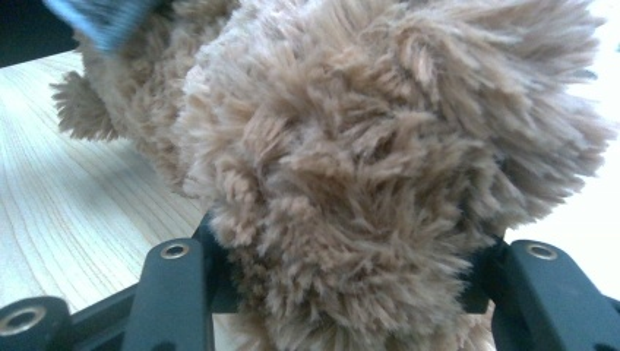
1. How far off is pixel x=75, y=287 from pixel x=610, y=223 (centimetres)? Roughly is fine. Just the number.
27
2. For my depth test, please say which of pixel x=19, y=155 and pixel x=75, y=287 is the farther object.
pixel x=19, y=155
3. How far does the camera sit from pixel x=610, y=223 (centimetres)? Roughly is fine. Just the number.
17
4. Kindly provide the distance between pixel x=427, y=29 and pixel x=538, y=193. Answer in centimetres. Roughly is fine. Just the number.
4
5. Check: pixel x=209, y=164 nearer than 10 cm to camera? Answer yes or no.
Yes.
